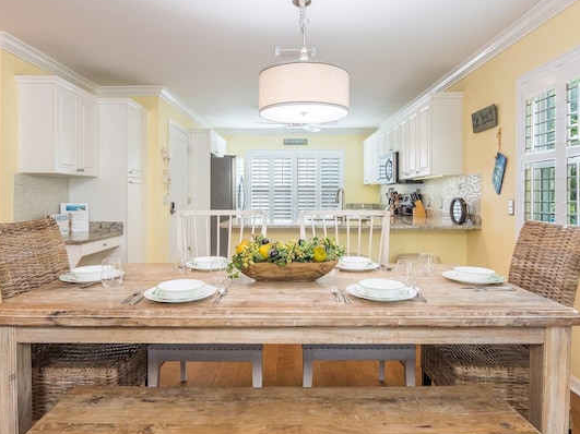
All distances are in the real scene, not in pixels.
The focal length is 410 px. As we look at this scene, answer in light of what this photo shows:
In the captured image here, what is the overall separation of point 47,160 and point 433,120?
11.2ft

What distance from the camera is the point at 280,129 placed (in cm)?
689

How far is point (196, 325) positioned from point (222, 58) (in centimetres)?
277

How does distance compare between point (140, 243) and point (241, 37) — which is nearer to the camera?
point (241, 37)

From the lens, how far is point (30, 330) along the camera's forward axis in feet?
4.61

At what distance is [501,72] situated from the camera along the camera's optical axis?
10.4ft

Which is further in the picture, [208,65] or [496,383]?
[208,65]

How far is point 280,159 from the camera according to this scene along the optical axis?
7.33 m

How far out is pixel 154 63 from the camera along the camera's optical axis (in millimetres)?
3658

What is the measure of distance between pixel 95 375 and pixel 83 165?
108 inches

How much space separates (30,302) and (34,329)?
0.37ft

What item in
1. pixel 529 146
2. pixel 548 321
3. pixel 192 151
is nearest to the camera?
pixel 548 321

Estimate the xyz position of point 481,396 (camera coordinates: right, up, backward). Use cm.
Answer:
(66, -62, -143)

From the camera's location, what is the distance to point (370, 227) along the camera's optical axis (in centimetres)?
307

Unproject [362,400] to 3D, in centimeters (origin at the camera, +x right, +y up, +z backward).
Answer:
(24, -62, -140)

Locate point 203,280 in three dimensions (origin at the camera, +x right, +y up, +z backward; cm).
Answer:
(-38, -28, -180)

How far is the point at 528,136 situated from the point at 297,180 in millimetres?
4715

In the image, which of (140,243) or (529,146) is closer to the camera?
(529,146)

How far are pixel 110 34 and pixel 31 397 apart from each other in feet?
8.30

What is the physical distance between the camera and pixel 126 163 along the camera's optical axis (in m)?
4.07

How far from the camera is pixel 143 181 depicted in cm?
447

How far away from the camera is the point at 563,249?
1.70 m

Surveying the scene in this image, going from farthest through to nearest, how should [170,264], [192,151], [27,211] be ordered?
[192,151] > [27,211] > [170,264]
